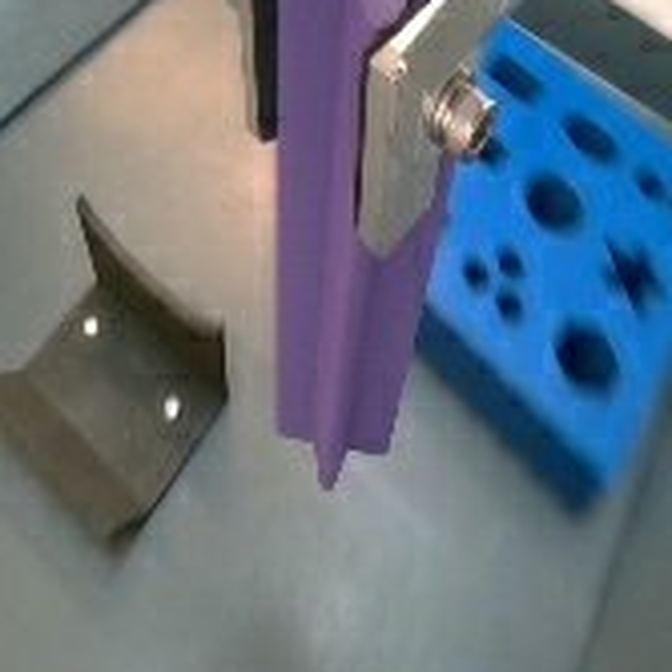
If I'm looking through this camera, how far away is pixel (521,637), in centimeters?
About 39.3 centimeters from the camera.
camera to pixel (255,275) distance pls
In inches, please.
Around 18.6 inches.
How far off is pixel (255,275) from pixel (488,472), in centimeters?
Estimated: 19.7 centimeters.
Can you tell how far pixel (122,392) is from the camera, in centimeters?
Depth: 41.7 centimeters.
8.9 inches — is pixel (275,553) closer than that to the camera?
No.
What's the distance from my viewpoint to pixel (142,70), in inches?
It's 21.3 inches away.
